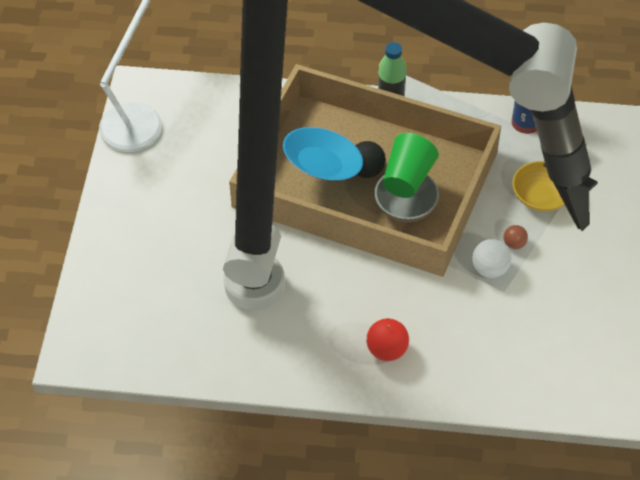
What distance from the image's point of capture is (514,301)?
95.08 inches

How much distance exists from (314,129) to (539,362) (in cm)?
58.1

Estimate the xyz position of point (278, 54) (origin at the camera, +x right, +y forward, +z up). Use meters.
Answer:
(-0.056, 1.932, 0.252)

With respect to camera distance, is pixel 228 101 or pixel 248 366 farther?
pixel 228 101

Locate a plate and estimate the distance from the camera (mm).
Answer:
[322, 153], 2525 mm

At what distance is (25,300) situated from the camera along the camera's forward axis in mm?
3332

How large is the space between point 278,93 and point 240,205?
26.8 cm

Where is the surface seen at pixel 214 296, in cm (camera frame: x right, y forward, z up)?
(-18.0, 242.5, -9.6)

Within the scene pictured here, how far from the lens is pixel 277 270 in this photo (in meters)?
2.413

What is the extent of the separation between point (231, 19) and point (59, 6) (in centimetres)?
47.7

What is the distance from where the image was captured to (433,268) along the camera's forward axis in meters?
2.436

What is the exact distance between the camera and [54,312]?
7.898ft

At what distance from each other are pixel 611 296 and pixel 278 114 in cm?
72.3

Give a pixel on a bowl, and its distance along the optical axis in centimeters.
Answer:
(536, 187), 255.4 centimeters

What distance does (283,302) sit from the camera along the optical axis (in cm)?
241.7

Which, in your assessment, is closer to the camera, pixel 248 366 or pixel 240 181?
pixel 240 181

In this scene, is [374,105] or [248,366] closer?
[248,366]

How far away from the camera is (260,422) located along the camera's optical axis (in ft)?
10.296

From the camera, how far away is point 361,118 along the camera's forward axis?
2.654 meters
